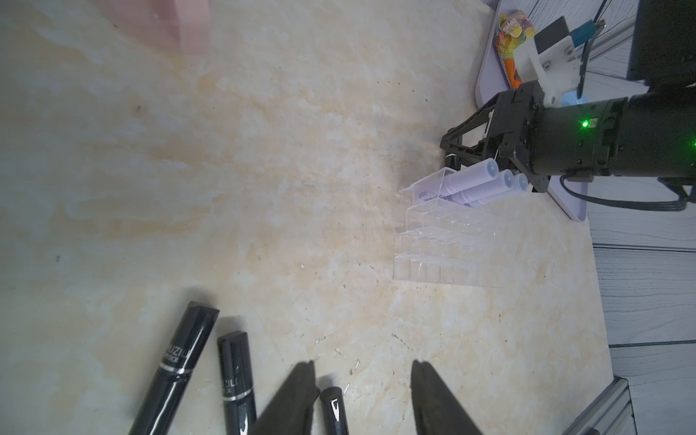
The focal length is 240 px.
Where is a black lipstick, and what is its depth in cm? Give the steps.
Position in the image: (172, 375)
Edge pixels: (159, 366), (189, 379)
Apparent span = √((189 − 159)² + (379 − 366)²) = 33 px
Physical span ≈ 1.9 cm
Distance from the camera = focal length × physical span / apparent span = 240 × 1.9 / 33 = 13.8 cm
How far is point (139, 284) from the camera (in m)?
0.16
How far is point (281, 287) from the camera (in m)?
0.20
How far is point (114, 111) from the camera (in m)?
0.16
